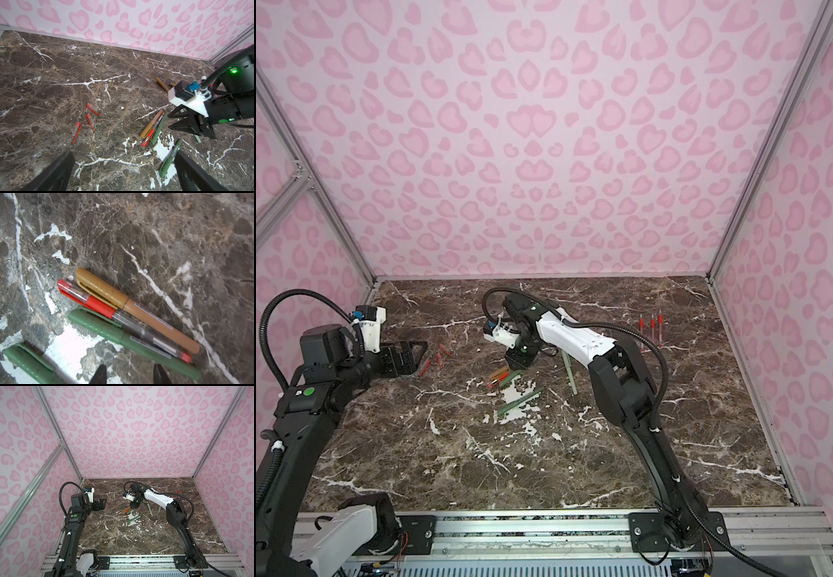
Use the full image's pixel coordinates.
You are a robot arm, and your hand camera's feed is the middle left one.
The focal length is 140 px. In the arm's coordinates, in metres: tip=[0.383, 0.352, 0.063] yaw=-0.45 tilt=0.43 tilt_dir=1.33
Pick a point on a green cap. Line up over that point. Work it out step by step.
Green cap: at (27, 361)
Going straight down, the gripper lands at: (132, 329)
Offset right in the picture ~ -0.110 m
Offset up in the picture ~ -0.031 m
Picture right, in the arm's axes = (cos(yaw), sin(yaw)) = (cos(-0.45), sin(-0.45)) = (0.900, -0.435)
Picture up, in the arm's axes = (-sin(yaw), cos(yaw)) = (0.435, 0.900)
Move = offset right * picture right + offset up * picture up = -0.110 * (0.900, -0.435) + (-0.031) * (0.435, 0.900) = (-0.112, 0.020) m
Target = tip + move = (0.383, 0.352) + (-0.112, 0.020) = (0.271, 0.372) m
Length of the move = sqrt((-0.112)**2 + 0.020**2) = 0.114 m
Lined up before moving (within 0.02 m)? 0.114 >= 0.02, so no
